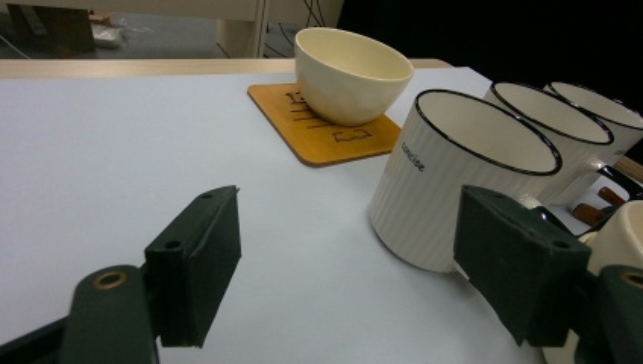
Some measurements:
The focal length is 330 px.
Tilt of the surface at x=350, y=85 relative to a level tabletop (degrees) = 77
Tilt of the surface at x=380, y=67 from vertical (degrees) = 19
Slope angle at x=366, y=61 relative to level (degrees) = 69
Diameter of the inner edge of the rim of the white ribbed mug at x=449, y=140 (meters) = 0.083
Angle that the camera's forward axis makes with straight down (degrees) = 51
